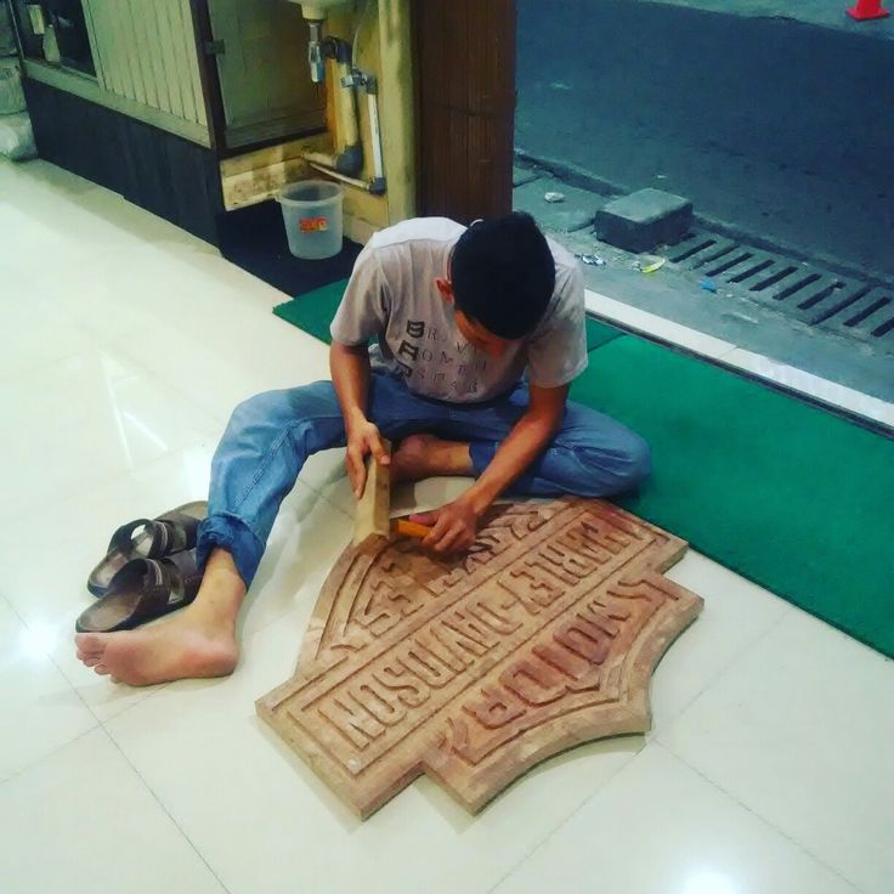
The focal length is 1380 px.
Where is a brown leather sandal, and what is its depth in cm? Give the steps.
Location: (143, 593)
Edges: (75, 628), (197, 565)
Size in pixels = √((197 − 75)² + (628 − 565)²) = 137 px
True size ≈ 21.8 cm
Distance from the camera = focal length × true size ÷ size in pixels = 1380 × 21.8 ÷ 137 = 219.6 cm
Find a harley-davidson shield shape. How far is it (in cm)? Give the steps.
Location: (480, 652)
Edges: (279, 733), (684, 550)
Size in pixels = √((684 − 279)² + (733 − 550)²) = 444 px
True size ≈ 68.0 cm
Distance from the camera = focal length × true size ÷ size in pixels = 1380 × 68.0 ÷ 444 = 211.4 cm
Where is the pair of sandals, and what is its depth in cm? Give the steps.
Location: (146, 571)
Edges: (89, 632), (207, 503)
Size in pixels = √((207 − 89)² + (632 − 503)²) = 175 px
True size ≈ 28.1 cm
Distance from the camera = focal length × true size ÷ size in pixels = 1380 × 28.1 ÷ 175 = 221.6 cm
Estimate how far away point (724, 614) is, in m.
2.226
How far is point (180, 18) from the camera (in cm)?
328.2
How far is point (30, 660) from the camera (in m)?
2.153
